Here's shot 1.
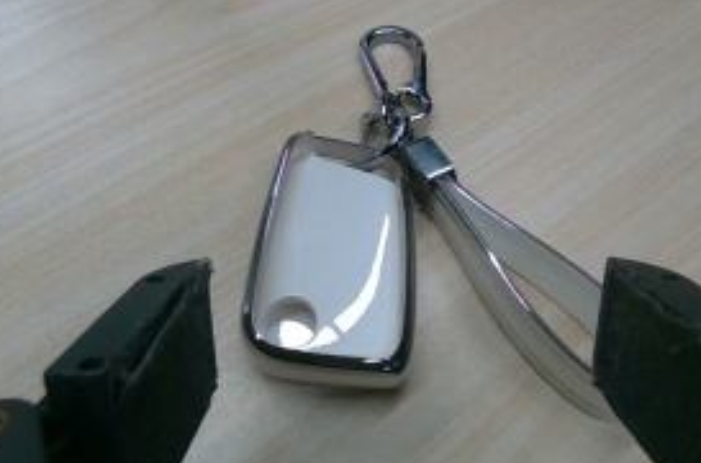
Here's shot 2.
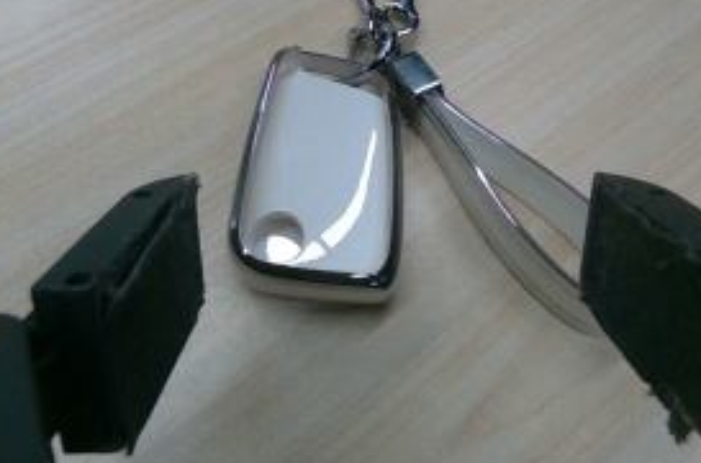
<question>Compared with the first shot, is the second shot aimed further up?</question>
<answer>no</answer>
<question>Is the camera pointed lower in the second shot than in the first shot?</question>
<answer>yes</answer>
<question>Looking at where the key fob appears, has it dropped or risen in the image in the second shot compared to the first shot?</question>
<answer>risen</answer>
